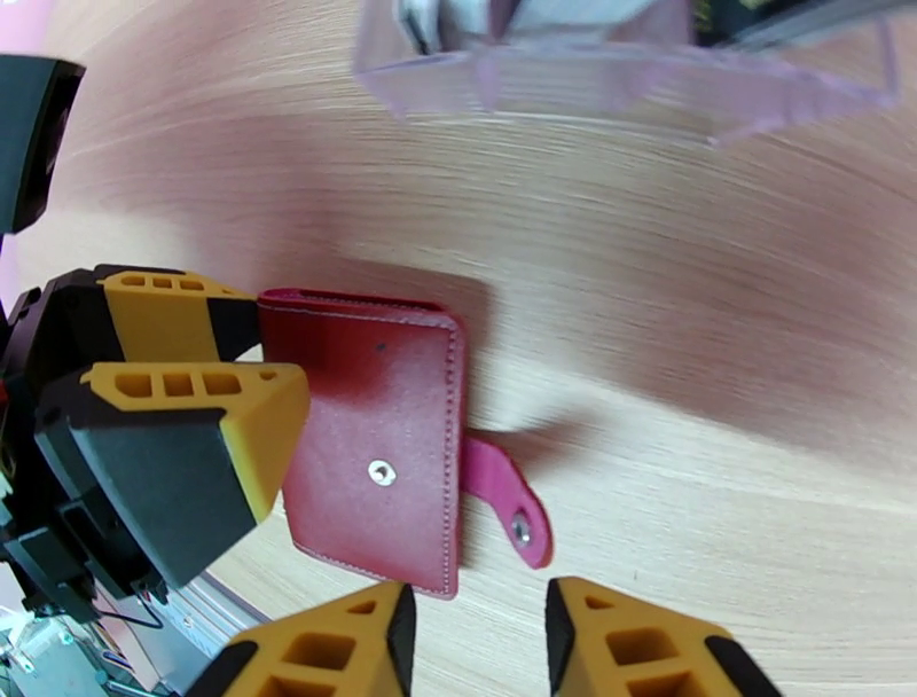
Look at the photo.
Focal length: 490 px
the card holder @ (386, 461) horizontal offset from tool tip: left by 1.2 in
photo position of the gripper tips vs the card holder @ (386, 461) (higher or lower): lower
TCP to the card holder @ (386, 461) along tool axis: 2.5 in
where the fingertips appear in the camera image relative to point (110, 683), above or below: above
